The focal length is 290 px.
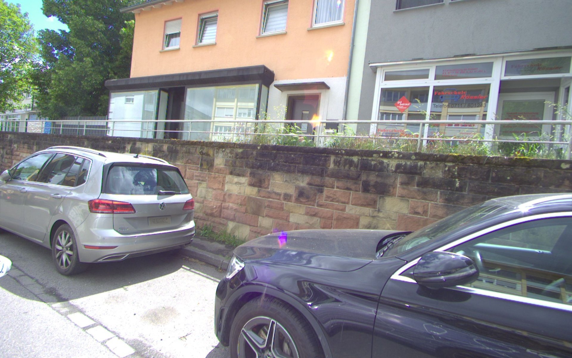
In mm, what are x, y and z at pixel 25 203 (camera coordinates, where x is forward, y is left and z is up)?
(4145, 3698, -219)

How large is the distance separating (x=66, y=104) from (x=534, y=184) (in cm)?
1803

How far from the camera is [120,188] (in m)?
3.78

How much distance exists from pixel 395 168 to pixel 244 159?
2682 mm

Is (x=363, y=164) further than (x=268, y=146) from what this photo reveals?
No

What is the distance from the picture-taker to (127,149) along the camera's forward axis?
7431 millimetres

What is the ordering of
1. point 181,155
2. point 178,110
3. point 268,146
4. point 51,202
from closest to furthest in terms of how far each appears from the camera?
point 51,202 < point 268,146 < point 181,155 < point 178,110

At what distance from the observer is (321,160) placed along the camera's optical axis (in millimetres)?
4681

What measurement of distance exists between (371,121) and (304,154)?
1.16 meters

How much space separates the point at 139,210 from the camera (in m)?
3.77

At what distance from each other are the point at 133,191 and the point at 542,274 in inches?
171

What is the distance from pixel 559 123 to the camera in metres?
3.37

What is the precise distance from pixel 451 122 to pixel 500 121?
1.76 ft

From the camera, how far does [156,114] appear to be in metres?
11.8

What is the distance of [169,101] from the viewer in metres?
12.3

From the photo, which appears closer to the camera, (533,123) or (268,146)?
(533,123)

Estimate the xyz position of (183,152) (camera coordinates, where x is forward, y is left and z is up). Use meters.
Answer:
(6.31, 2.22, 0.71)

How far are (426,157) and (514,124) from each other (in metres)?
1.05

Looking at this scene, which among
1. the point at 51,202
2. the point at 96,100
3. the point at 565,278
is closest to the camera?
the point at 565,278

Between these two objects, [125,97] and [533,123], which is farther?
[125,97]

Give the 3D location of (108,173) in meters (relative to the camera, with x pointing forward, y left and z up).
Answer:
(3.82, 2.32, 0.16)

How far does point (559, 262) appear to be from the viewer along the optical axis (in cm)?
241

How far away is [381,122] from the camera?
172 inches
